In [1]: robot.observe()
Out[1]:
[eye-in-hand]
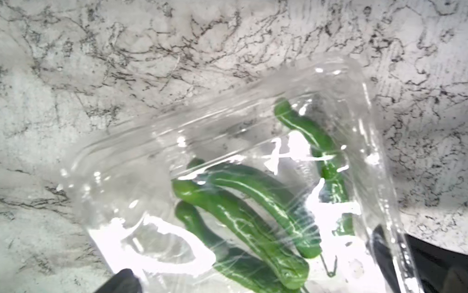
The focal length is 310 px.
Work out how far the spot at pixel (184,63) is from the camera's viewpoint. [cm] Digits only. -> 19.8
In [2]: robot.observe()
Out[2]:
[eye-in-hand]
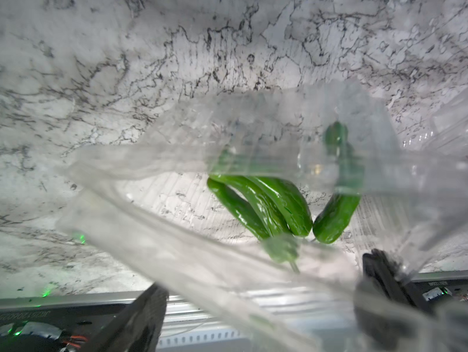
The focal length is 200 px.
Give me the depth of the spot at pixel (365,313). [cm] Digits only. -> 7.7
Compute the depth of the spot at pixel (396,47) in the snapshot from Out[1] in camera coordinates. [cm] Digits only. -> 18.2
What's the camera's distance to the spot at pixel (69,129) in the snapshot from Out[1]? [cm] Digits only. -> 22.2
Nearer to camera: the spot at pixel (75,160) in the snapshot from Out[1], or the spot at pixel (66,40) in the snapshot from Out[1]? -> spot at pixel (66,40) in the snapshot from Out[1]
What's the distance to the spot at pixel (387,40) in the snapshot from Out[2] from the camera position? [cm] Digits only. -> 13.3
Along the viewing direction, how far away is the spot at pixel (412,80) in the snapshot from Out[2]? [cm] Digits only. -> 14.7
